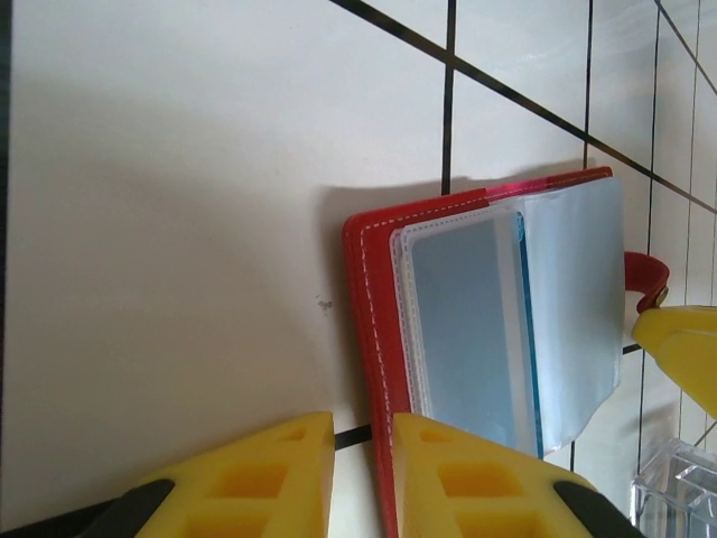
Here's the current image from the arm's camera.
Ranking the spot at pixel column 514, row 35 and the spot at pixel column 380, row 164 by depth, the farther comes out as the spot at pixel column 514, row 35.
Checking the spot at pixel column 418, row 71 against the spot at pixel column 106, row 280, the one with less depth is the spot at pixel column 106, row 280.
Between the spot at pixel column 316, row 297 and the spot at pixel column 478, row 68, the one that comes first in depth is the spot at pixel column 316, row 297.
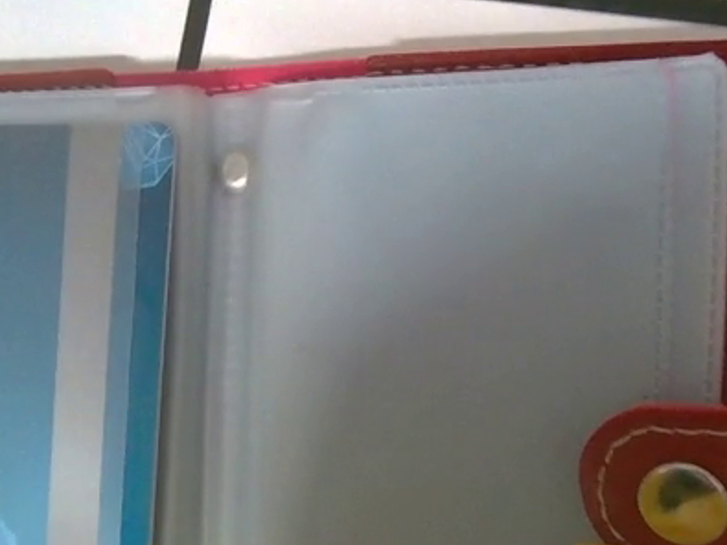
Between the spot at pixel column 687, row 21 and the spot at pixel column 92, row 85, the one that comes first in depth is the spot at pixel column 687, row 21.
